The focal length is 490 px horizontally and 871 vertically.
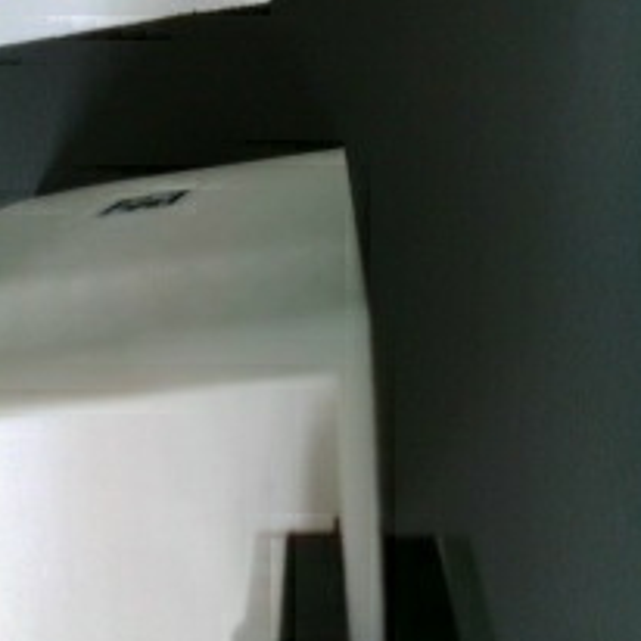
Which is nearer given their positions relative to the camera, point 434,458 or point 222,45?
point 222,45

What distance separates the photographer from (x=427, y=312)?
7.18 inches

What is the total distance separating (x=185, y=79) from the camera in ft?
0.563

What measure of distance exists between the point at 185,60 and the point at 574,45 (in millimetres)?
134

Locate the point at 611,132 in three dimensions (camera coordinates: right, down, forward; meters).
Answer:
(0.102, -0.037, 0.171)

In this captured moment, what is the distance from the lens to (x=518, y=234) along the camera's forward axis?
0.581 ft

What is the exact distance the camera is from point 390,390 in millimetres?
187

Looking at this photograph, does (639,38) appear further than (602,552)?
No

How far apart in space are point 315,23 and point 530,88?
0.247 ft

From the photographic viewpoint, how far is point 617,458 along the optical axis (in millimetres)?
190

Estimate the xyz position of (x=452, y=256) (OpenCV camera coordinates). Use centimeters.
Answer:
(4.8, -1.3, 17.9)

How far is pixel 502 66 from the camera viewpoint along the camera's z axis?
0.553 feet

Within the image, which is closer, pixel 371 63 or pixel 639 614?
pixel 371 63

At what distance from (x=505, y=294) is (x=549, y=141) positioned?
33 millimetres

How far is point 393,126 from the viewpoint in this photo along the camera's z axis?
0.172 m

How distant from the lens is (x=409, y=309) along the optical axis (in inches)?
7.18

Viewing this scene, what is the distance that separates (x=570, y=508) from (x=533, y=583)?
23mm

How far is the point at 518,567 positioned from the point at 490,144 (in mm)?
96

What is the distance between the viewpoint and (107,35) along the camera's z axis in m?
0.170

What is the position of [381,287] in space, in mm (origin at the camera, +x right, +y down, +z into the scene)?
(23, -7, 181)

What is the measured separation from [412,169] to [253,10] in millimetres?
63
